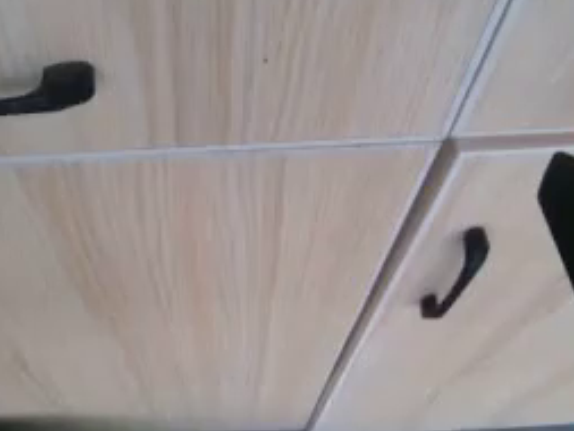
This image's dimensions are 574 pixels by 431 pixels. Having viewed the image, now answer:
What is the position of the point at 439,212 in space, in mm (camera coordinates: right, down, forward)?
(90, -2, 464)

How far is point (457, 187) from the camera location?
43.9cm

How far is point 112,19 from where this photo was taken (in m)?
0.268

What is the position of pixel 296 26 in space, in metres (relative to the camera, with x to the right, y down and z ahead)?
(0.003, -0.073, 0.288)

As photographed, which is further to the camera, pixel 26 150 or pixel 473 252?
pixel 473 252

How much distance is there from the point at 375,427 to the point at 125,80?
82.1 centimetres

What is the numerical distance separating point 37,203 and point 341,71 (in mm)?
185

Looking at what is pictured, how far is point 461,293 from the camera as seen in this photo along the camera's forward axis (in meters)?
0.570

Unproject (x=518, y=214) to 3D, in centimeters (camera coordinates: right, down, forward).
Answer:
(14.2, -0.1, 48.0)

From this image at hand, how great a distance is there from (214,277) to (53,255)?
0.385 ft

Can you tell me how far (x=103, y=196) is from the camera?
39.8 cm

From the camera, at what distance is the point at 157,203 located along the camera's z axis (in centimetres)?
41.5

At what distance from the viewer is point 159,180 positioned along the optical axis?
1.278 feet

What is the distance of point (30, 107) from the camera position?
0.296 meters

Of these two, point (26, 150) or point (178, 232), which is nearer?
point (26, 150)

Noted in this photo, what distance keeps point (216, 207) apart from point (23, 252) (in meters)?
0.131

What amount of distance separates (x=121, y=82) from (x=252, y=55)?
0.183ft

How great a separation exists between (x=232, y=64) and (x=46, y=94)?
0.250 ft

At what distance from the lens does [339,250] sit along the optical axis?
0.505 metres

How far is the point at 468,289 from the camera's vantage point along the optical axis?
0.582 metres

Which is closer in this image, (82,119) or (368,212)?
(82,119)
